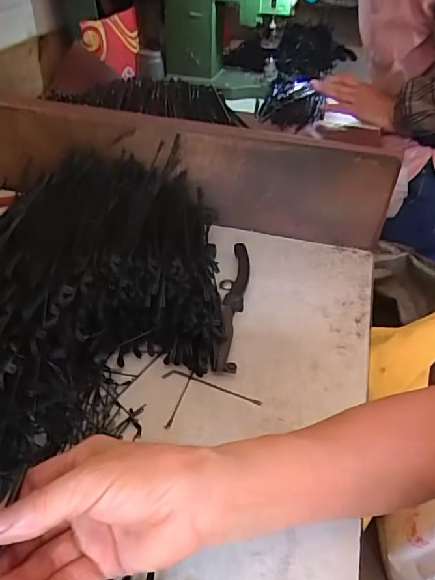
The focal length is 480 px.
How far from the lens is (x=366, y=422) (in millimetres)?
298

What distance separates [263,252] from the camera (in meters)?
0.552

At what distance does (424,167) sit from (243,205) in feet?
1.476

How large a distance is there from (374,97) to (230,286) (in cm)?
58.2

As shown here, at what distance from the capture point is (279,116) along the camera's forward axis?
2.914ft

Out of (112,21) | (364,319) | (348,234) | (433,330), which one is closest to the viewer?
(364,319)

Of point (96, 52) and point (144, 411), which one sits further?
point (96, 52)

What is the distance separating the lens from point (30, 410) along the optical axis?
344mm

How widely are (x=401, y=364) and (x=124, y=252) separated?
1.221 ft

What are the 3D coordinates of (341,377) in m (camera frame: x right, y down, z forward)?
(0.108, 0.076, 0.410)

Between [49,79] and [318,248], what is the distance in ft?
1.883

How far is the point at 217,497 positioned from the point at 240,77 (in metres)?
0.885

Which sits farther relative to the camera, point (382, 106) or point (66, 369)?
point (382, 106)

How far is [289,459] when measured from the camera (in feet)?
0.858

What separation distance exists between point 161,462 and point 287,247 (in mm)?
365

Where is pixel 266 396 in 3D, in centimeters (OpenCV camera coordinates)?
(4.0, 8.8, 39.1)

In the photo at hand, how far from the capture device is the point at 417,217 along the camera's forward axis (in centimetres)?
86.9

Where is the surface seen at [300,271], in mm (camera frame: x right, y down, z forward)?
(92, -21, 529)

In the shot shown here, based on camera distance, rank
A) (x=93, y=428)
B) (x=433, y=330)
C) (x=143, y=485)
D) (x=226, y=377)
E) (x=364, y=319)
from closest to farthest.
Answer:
(x=143, y=485) < (x=93, y=428) < (x=226, y=377) < (x=364, y=319) < (x=433, y=330)

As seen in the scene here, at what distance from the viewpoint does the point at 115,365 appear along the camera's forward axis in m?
0.410

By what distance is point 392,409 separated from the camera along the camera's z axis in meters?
0.308

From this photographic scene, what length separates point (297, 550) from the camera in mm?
294

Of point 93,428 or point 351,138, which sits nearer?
point 93,428
